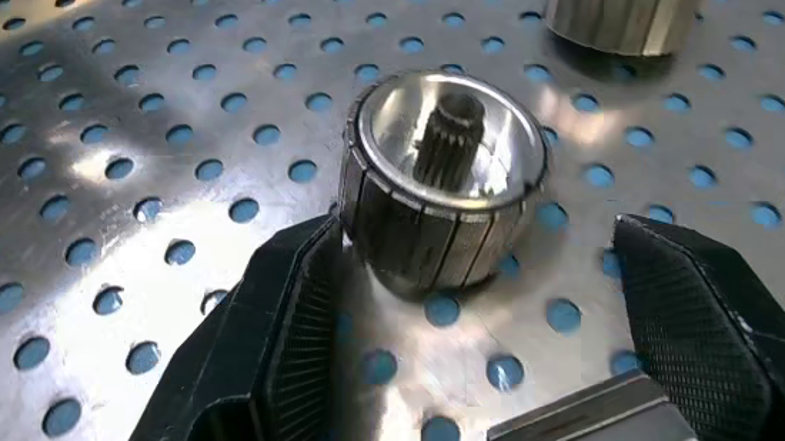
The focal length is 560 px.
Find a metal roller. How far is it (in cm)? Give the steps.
Location: (444, 167)
Opposite edges: (432, 286), (454, 75)
Apparent size = sqrt((454 - 432)^2 + (286 - 75)^2) = 212 px
True size ≈ 4.0 cm
Depth = focal length * true size / apparent size = 560 * 4.0 / 212 = 10.6 cm
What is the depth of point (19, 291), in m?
0.107
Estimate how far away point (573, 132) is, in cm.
13.1
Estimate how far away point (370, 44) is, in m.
0.150
